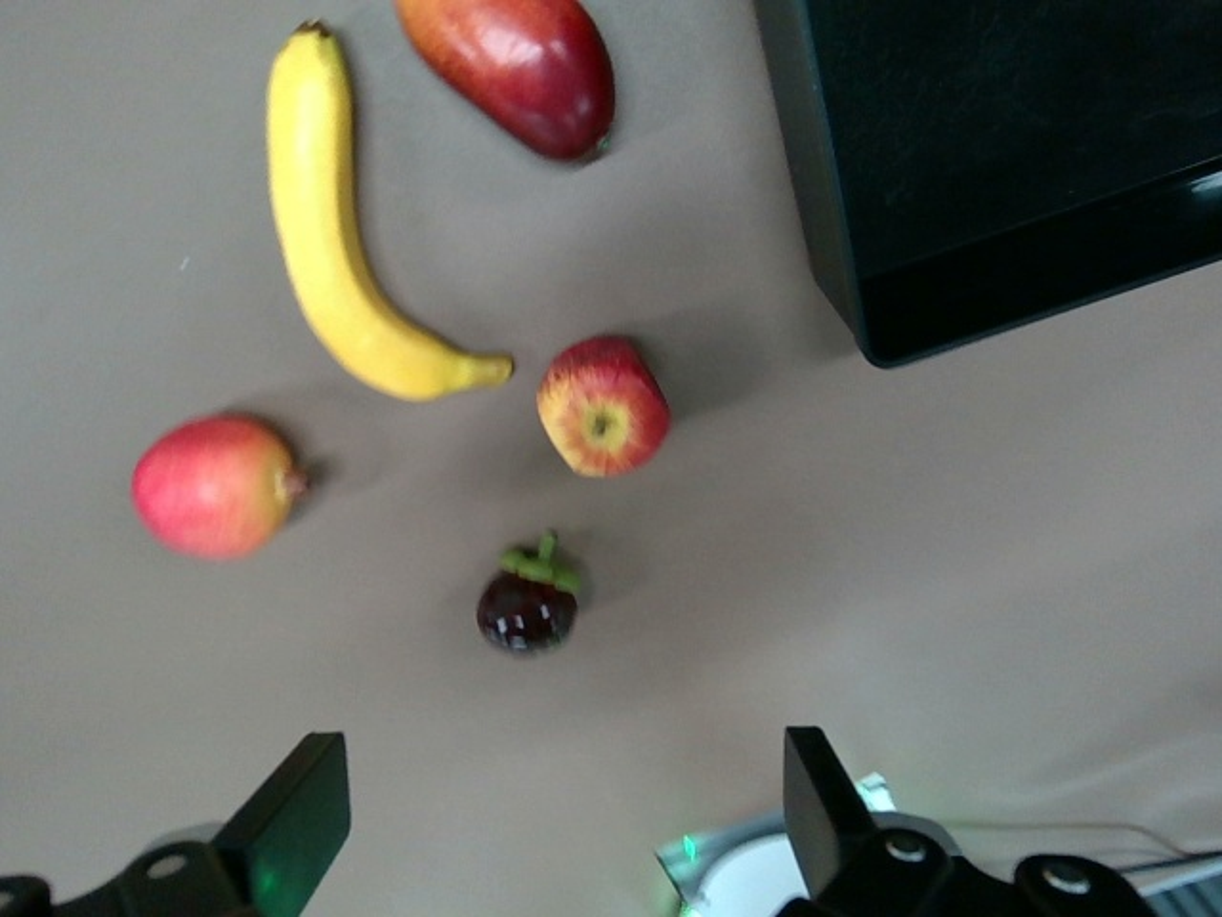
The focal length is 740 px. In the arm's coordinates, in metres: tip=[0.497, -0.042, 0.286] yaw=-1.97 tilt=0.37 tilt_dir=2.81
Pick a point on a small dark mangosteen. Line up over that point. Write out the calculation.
Small dark mangosteen: pixel (527, 608)
Spot straight below the gripper: (580, 388)
Offset right in the image ≈ -0.038 m
Offset up in the image ≈ -0.142 m
Image right, in the arm's axes = (cos(yaw), sin(yaw)) = (cos(-1.97), sin(-1.97)) = (-0.389, -0.921)
Image up, in the arm's axes = (-sin(yaw), cos(yaw)) = (0.921, -0.389)
Move = offset right × image right + offset up × image up = -0.038 × (-0.389, -0.921) + (-0.142) × (0.921, -0.389) = (-0.116, 0.090) m
Goal = tip + move = (0.497, -0.042) + (-0.116, 0.090) = (0.381, 0.048) m
Length of the move = √((-0.116)² + 0.090²) = 0.147 m
Lined up before moving (within 0.02 m)? 0.147 ≥ 0.02, so no
